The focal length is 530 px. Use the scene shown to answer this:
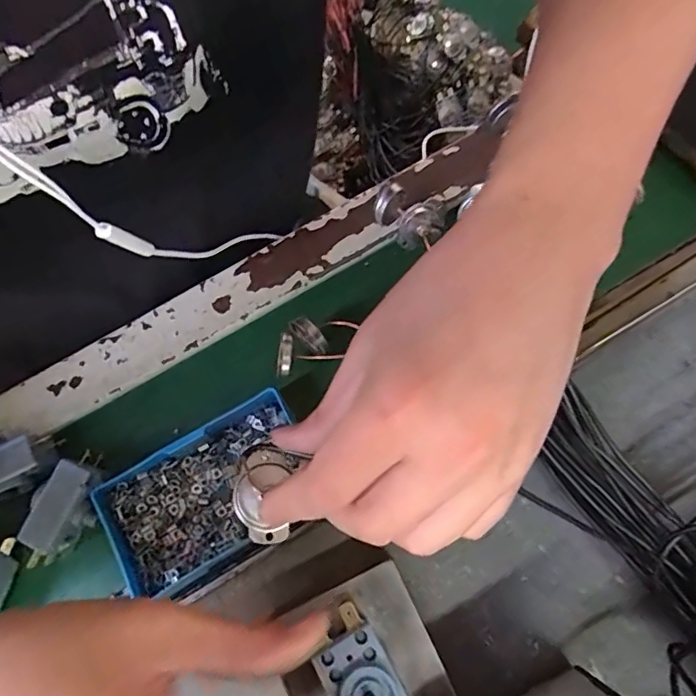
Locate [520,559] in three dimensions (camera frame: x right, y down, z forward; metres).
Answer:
(0.085, 0.105, 0.260)

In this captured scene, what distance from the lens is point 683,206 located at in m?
0.356

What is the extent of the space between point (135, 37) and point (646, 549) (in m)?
0.307

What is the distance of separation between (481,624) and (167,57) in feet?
0.945

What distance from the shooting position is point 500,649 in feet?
0.815

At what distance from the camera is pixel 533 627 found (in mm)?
252

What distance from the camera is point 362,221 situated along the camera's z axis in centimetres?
34.7

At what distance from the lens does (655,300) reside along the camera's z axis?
323 millimetres

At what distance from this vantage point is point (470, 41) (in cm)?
69.2

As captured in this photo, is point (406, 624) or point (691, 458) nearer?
point (406, 624)

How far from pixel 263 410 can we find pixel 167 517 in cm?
8.0

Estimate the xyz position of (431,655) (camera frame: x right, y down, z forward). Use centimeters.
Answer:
(3.6, 13.5, 22.7)

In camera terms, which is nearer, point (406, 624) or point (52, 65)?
point (52, 65)

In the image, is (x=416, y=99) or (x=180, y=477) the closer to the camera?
(x=180, y=477)

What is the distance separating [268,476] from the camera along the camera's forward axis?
0.714ft

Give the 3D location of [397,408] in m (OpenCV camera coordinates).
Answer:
(0.015, 0.019, 0.163)

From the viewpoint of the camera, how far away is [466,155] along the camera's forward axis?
1.145ft

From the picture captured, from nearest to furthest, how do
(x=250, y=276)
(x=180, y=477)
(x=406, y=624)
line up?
(x=406, y=624) < (x=180, y=477) < (x=250, y=276)

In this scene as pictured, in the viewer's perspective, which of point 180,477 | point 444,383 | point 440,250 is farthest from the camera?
point 180,477

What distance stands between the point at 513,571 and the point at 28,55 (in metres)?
0.295

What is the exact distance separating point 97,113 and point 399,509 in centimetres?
20.0

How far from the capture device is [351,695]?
0.204 meters

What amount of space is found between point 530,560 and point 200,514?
0.582 feet
